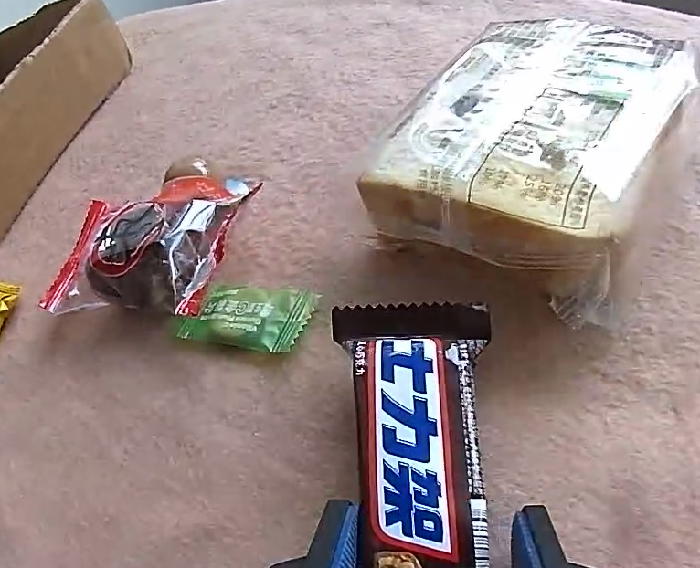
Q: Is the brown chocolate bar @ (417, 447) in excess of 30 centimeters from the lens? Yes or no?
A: No
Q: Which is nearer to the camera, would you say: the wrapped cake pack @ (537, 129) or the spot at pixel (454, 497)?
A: Looking at the wrapped cake pack @ (537, 129) and the spot at pixel (454, 497), the camera sits closer to the spot at pixel (454, 497).
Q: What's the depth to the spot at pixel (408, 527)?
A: The distance from the camera to the spot at pixel (408, 527) comes out to 10.6 centimeters.
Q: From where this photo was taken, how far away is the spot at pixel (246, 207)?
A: The scene depth at the spot at pixel (246, 207) is 21.3 centimeters.
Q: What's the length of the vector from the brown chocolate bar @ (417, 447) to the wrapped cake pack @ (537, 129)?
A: The distance from the brown chocolate bar @ (417, 447) to the wrapped cake pack @ (537, 129) is 9.1 centimeters.
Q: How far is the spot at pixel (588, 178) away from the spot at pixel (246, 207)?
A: distance from the spot at pixel (588, 178) to the spot at pixel (246, 207) is roughly 13.0 centimeters
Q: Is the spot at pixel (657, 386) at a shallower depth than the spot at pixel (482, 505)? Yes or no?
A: No
